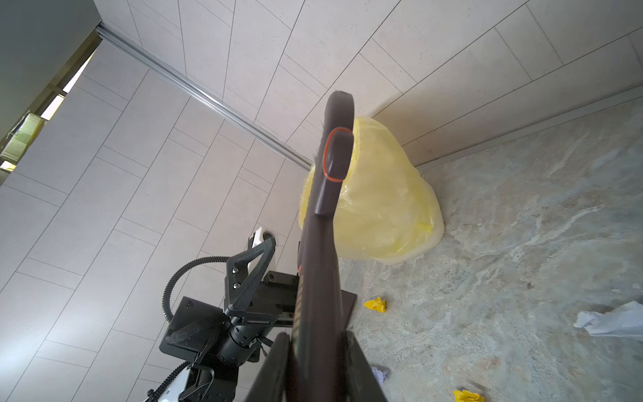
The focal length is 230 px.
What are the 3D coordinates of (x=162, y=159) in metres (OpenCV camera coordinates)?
(-0.477, -0.178, 0.731)

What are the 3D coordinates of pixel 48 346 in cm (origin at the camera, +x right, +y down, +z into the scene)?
(-68.2, 31.2, 58.3)

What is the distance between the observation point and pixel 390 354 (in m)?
0.477

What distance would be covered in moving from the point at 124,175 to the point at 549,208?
100.4 cm

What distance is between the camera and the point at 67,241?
0.622m

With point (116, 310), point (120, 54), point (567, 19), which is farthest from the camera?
point (120, 54)

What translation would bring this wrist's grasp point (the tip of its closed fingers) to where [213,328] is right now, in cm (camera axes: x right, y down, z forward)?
(-12.9, 8.8, 20.9)

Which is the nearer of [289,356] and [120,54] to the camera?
[289,356]

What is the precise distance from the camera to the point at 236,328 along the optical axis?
0.297m

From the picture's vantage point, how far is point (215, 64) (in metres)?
0.642

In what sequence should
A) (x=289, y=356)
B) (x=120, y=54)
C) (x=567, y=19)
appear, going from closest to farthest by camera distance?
1. (x=289, y=356)
2. (x=567, y=19)
3. (x=120, y=54)

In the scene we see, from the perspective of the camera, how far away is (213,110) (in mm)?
801

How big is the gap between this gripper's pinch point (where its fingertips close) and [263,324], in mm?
209

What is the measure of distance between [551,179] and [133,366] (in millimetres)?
1056

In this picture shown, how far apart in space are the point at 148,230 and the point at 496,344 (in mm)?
872

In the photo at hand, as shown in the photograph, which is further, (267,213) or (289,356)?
(267,213)

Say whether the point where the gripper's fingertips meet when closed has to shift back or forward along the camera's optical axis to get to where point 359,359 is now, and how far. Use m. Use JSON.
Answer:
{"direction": "back", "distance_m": 0.018}

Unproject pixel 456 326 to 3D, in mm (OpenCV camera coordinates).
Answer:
(256, 177, 391)

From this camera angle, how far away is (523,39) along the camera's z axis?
1.137ft

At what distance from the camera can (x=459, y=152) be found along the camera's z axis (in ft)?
1.795

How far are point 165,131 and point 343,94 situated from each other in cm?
80.5

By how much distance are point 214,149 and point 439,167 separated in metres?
0.713

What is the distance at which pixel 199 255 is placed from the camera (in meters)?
0.750

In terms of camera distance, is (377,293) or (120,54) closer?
(377,293)

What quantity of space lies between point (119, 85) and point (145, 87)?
0.214 ft

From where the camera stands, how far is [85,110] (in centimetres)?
66.3

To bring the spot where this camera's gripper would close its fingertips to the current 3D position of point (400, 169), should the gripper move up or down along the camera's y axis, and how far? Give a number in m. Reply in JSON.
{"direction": "up", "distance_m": 0.132}
